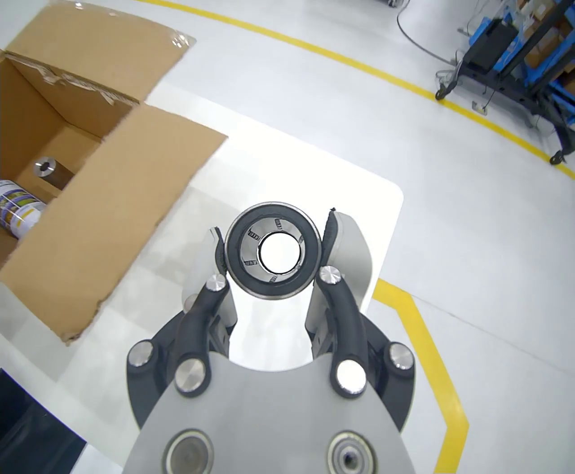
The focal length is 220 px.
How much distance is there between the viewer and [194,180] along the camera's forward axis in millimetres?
394

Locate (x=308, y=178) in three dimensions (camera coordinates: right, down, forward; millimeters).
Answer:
(57, -95, 404)

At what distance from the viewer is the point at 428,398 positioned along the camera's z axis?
787 mm

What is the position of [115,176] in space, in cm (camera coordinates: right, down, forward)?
(-15.7, -5.1, 20.4)

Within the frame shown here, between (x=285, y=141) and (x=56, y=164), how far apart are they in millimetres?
399

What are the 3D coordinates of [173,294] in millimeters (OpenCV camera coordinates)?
(-161, 101, 329)

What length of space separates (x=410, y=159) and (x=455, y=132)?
0.492 metres

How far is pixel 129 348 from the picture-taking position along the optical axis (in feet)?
0.990

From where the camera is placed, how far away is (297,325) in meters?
0.323

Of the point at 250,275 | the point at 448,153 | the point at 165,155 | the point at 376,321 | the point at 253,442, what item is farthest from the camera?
the point at 448,153

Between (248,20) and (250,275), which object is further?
(248,20)

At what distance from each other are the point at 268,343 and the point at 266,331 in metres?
0.017

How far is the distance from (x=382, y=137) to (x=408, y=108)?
15.07 inches

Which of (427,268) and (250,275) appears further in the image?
(427,268)

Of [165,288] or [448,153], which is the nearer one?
[165,288]

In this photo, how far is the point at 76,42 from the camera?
0.262 metres

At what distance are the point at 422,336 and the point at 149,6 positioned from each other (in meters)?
3.061

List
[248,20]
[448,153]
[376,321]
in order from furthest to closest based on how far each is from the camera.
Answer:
1. [248,20]
2. [448,153]
3. [376,321]

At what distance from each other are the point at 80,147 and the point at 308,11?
2.389 meters

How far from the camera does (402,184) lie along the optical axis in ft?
3.853

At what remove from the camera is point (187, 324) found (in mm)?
70

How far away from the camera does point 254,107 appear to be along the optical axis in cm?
131.8

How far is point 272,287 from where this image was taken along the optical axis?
0.352 ft
